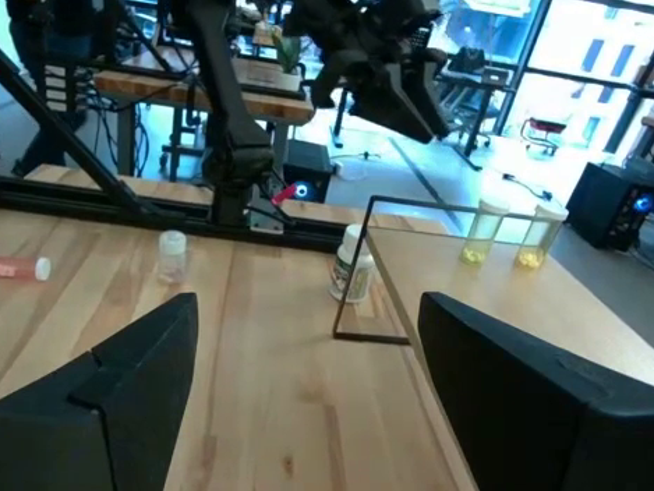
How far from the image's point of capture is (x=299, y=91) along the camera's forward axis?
5.642ft

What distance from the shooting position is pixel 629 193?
3.016 meters

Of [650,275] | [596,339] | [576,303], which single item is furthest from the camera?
[650,275]

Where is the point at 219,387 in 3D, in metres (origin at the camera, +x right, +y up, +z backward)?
(-0.103, -0.135, -0.425)

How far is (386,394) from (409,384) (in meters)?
0.032

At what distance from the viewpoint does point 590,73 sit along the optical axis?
15.314 feet

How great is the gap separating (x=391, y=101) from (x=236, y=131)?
266 millimetres

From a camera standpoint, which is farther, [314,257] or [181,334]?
[314,257]

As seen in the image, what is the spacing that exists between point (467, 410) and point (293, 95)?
1.688 m

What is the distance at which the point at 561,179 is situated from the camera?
4.240 meters

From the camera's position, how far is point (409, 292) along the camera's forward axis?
0.372 meters

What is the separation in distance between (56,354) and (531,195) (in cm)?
389.0

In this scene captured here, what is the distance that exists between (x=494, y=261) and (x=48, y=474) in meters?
0.449

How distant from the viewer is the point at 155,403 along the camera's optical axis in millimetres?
74

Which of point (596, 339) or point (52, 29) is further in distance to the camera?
point (52, 29)

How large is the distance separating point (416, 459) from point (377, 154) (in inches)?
147.75

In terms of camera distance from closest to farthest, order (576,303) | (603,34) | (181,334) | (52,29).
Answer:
(181,334) < (576,303) < (52,29) < (603,34)

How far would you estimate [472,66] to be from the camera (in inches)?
173.84

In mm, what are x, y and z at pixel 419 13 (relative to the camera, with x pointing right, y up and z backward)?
(80, 206, -407)

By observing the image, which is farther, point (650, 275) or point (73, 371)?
point (650, 275)

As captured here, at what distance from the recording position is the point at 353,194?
3059mm

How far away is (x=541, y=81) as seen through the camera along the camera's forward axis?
15.351ft

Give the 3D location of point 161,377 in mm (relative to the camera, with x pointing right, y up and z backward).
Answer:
(-29, -23, -76)
